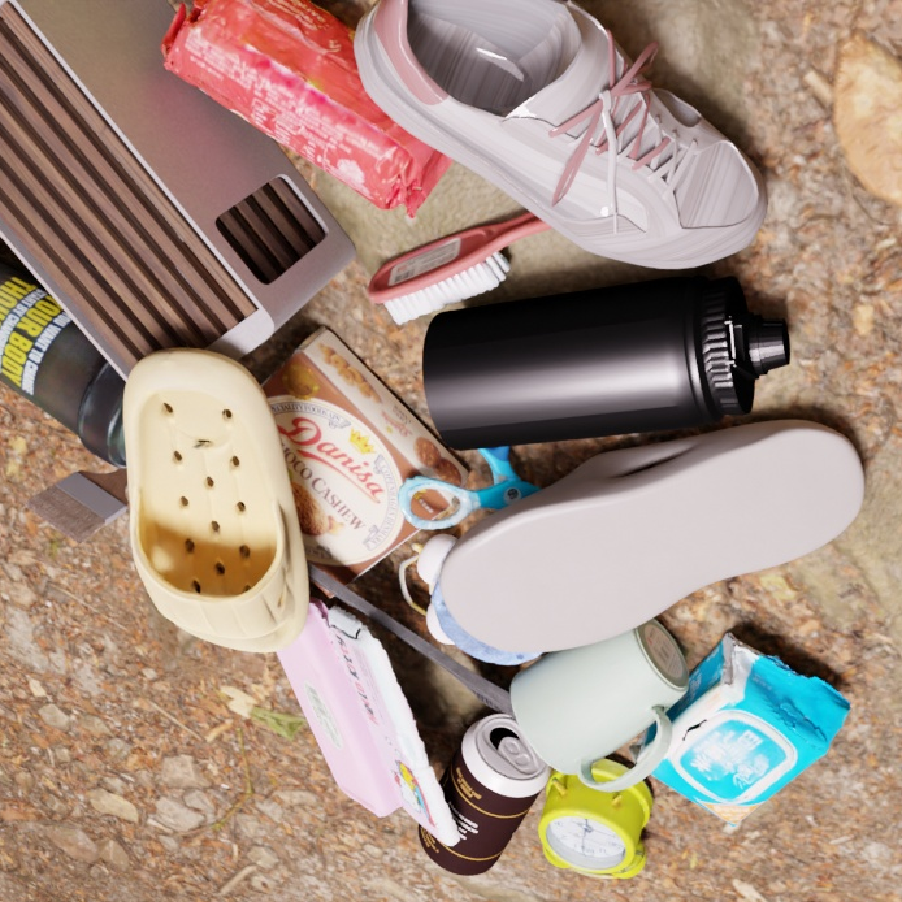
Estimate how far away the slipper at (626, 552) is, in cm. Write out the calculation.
Edges: (452, 616), (853, 442)
Real size parallel to the image plane ≈ 27.6 cm
Apparent size = √((853 - 452)² + (616 - 442)²) = 437 px
Focal length ≈ 1190 px
Distance = focal length × real size / apparent size = 1190 × 27.6 / 437 = 75.2 cm
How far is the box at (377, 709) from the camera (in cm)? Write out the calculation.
Edges: (338, 609), (441, 844)
Real size parallel to the image plane ≈ 19.3 cm
Apparent size = √((441 - 338)² + (844 - 609)²) = 257 px
Distance = focal length × real size / apparent size = 1190 × 19.3 / 257 = 89.4 cm
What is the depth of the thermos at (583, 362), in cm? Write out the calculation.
Edges: (422, 385), (789, 339)
Real size parallel to the image plane ≈ 21.4 cm
Apparent size = √((789 - 422)² + (385 - 339)²) = 370 px
Distance = focal length × real size / apparent size = 1190 × 21.4 / 370 = 68.8 cm
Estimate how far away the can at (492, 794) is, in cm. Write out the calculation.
Edges: (517, 726), (431, 859)
Real size parallel to the image plane ≈ 12.3 cm
Apparent size = √((517 - 431)² + (859 - 726)²) = 158 px
Distance = focal length × real size / apparent size = 1190 × 12.3 / 158 = 92.6 cm
